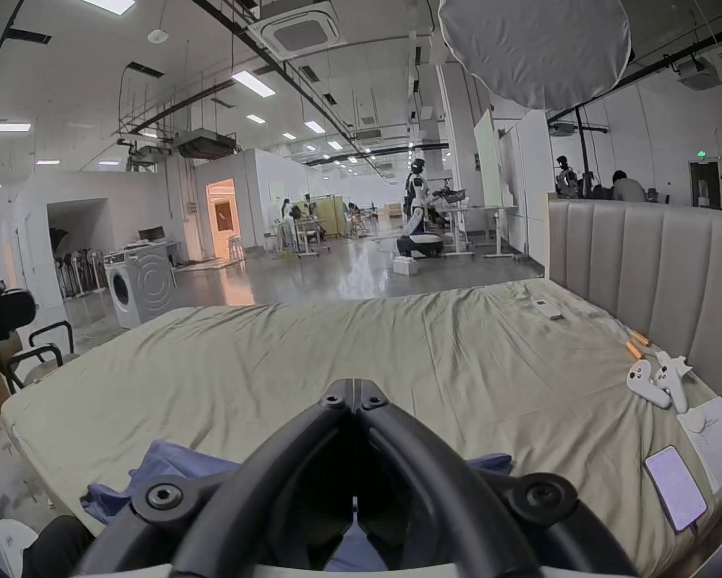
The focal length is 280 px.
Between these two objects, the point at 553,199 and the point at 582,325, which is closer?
the point at 582,325

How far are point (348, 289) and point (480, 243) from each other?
2.944m

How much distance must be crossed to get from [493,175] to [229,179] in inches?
265.11

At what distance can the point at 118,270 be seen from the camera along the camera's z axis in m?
2.038

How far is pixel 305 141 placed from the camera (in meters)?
7.269

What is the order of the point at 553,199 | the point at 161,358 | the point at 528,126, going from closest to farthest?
the point at 161,358 → the point at 553,199 → the point at 528,126

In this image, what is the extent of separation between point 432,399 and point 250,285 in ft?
13.013

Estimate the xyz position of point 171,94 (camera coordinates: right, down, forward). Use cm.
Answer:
(-523.9, -521.7, 503.1)

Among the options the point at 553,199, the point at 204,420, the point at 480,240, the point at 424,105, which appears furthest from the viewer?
the point at 424,105

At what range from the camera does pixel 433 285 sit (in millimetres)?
2856

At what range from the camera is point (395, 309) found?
40.55 inches

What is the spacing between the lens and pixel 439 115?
249.14 inches

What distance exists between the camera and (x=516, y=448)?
1.179 ft

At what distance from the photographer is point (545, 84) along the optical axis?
79.1 cm

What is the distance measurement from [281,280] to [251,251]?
3726 mm

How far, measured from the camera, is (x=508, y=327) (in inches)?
29.41

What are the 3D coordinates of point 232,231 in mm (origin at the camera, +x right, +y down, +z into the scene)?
(-3706, -1615, 7269)

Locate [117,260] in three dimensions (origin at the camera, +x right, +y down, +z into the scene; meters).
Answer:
(-2.439, -0.228, 2.039)

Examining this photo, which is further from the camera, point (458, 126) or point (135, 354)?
point (458, 126)

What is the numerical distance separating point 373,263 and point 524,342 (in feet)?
12.300

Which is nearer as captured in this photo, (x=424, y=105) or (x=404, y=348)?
(x=404, y=348)

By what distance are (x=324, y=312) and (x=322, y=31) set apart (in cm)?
354.4

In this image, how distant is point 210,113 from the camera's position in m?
5.968
